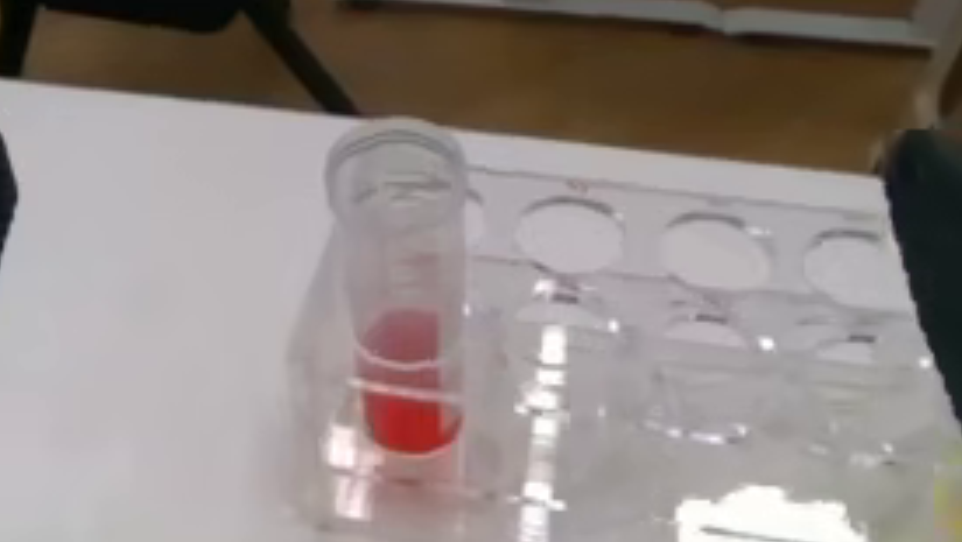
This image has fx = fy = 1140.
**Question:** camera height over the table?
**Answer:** 28 centimetres.

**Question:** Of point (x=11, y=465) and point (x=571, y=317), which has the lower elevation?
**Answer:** Point (x=11, y=465).

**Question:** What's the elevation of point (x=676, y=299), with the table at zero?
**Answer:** 7 centimetres.

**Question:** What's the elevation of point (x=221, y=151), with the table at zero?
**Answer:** 0 centimetres.

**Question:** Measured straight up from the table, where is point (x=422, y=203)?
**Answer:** 12 centimetres.

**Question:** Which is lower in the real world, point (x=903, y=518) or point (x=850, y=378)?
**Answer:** Point (x=903, y=518).

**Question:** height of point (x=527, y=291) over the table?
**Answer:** 7 centimetres.

